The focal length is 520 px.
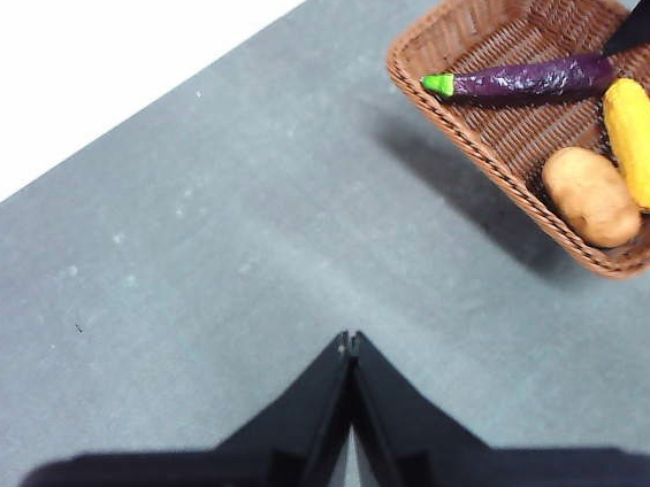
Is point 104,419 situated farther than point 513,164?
Yes

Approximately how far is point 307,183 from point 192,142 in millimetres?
198

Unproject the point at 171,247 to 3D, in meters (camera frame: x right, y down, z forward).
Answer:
(-0.187, 0.005, 0.650)

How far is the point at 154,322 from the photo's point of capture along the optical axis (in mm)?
595

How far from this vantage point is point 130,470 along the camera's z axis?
55 mm

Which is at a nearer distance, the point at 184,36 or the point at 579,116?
the point at 579,116

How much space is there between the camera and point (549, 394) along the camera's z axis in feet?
1.50

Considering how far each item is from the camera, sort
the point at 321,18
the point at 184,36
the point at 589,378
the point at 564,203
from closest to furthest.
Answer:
the point at 564,203 → the point at 589,378 → the point at 184,36 → the point at 321,18

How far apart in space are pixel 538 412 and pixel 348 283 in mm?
225

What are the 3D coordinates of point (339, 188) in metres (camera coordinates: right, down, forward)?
(0.019, -0.067, 0.643)

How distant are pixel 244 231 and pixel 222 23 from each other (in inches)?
14.72

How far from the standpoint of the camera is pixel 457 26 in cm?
49.2

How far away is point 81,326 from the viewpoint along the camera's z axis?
2.010ft

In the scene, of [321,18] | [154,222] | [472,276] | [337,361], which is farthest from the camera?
[321,18]

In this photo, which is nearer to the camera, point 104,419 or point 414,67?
point 414,67

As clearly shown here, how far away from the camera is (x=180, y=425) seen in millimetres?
521

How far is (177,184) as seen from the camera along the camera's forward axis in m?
0.71

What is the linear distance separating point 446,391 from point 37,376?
44.0 centimetres

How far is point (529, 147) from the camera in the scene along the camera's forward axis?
471 millimetres

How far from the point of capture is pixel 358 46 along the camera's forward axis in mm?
791

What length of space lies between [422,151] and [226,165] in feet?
0.86

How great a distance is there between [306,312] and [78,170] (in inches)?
16.85

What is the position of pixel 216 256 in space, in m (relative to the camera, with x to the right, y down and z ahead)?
(-0.128, 0.016, 0.627)
